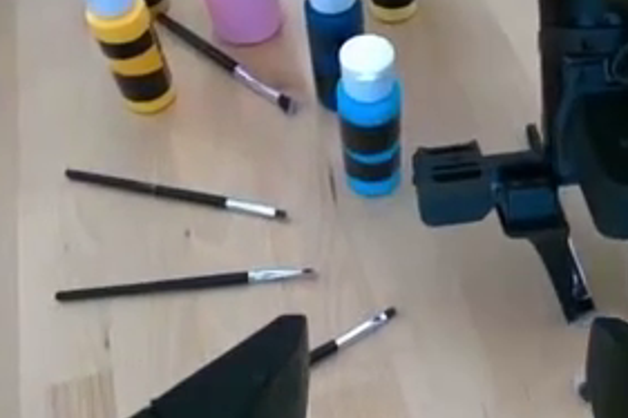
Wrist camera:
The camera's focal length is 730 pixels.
Q: What does the blue bottle near (369, 88) measure across?
[a] 2 centimetres [b] 3 centimetres
A: [b] 3 centimetres
